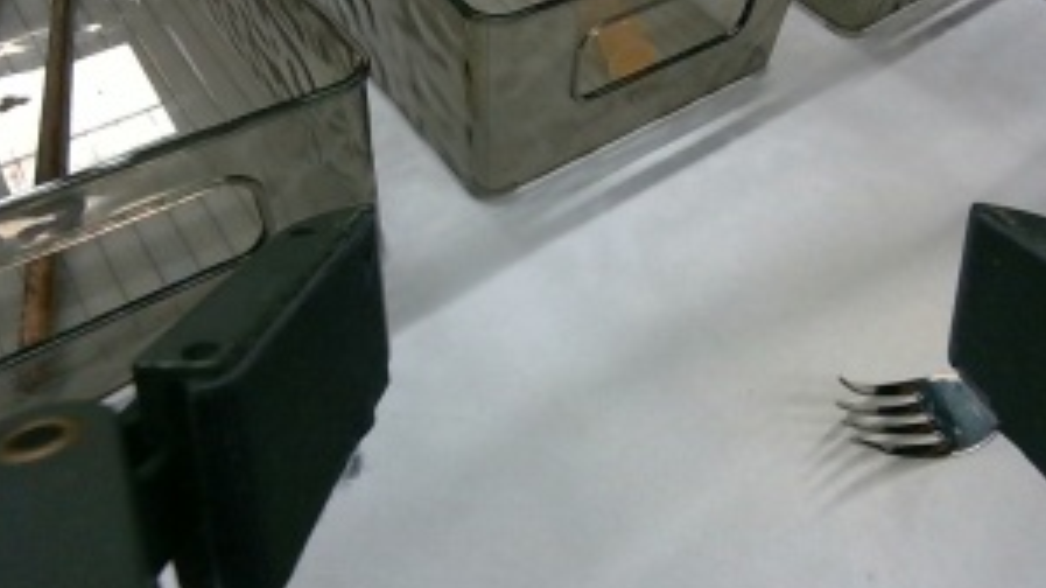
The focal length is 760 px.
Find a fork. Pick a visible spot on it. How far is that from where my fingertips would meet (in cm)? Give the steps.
Where the fingertips would meet: at (677, 243), depth ≈ 11.4 cm
Fork: at (918, 418), depth ≈ 22.3 cm
Forward = object depth - fingertip depth = 22.3 - 11.4 = 10.9 cm
Right of the fingertips ≈ 8.1 cm
Down from the fingertips ≈ 5.9 cm
Distance = √(forward² + right² + down²) = √(10.9² + 8.1² + 5.9²) = 14.8 cm
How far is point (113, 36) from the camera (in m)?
0.29
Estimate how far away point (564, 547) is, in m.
0.19
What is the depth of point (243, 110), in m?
0.27
